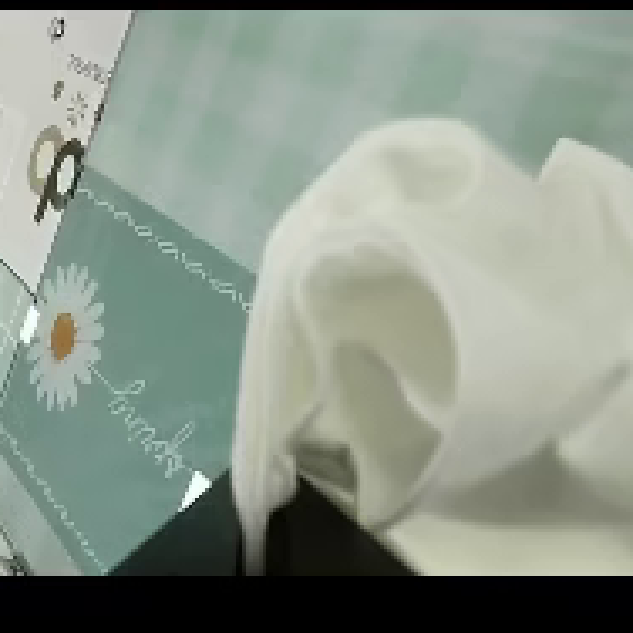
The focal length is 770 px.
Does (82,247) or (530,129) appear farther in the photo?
(82,247)

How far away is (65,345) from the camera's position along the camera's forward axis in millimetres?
610

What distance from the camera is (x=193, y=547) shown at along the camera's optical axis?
0.139 meters

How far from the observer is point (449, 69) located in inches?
15.33

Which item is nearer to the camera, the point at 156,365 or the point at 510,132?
the point at 510,132

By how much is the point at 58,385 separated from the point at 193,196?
0.208m

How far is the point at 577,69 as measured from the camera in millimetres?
344

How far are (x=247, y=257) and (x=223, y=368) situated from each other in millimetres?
70

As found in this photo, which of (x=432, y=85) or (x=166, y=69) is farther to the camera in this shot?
(x=166, y=69)

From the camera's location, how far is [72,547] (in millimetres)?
569

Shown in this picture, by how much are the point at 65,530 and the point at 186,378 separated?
0.183 m

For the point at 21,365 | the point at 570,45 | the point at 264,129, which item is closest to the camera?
the point at 570,45

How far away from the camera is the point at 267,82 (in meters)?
0.481

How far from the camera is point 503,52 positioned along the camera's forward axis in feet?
1.212

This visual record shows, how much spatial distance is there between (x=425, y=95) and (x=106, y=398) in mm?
318

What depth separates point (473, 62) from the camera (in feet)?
1.247

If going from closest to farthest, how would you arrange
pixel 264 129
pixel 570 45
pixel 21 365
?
pixel 570 45 → pixel 264 129 → pixel 21 365

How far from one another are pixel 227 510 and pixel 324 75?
1.116 feet

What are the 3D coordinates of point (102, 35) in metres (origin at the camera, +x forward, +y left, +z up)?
(0.626, 0.175, 0.231)

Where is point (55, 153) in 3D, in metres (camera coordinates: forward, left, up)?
(0.659, 0.227, 0.143)

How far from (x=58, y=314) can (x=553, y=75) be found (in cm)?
43.1

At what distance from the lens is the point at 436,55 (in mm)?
396

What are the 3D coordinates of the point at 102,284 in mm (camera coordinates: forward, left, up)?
(584, 165, 25)
